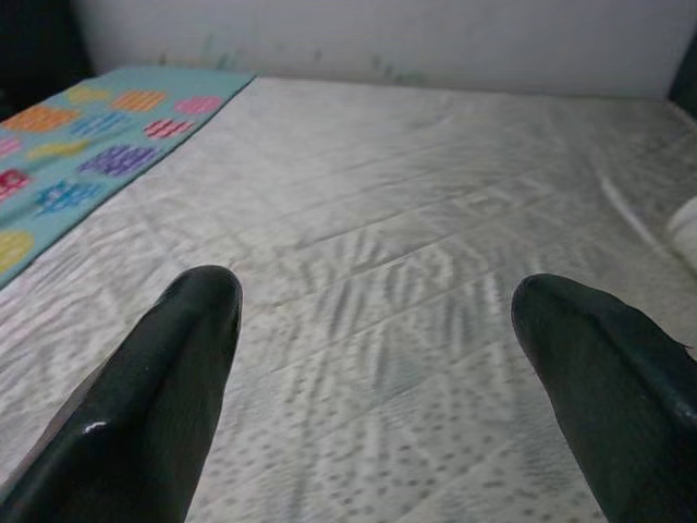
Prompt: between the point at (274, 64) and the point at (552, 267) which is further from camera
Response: The point at (274, 64)

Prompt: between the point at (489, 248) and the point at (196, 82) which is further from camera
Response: The point at (196, 82)

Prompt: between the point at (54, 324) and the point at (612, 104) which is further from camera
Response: The point at (612, 104)

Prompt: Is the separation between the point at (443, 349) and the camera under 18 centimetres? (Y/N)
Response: N

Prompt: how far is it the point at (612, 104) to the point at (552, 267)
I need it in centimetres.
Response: 56.2 centimetres

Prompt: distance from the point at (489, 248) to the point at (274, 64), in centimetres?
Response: 72.0 centimetres

